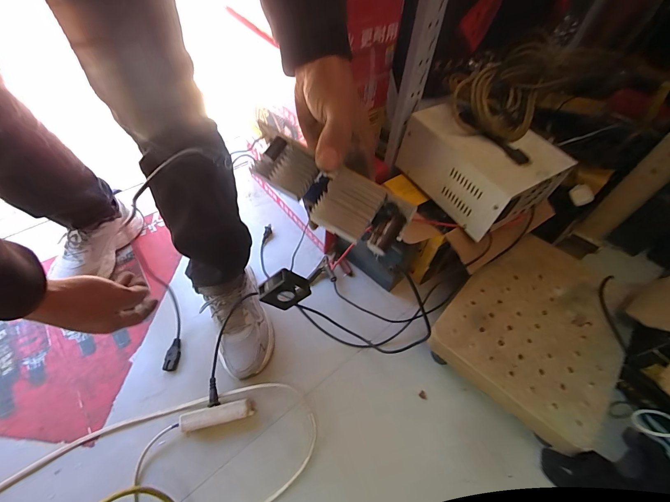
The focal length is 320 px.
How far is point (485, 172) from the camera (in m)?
0.61
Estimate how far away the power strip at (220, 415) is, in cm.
58.3
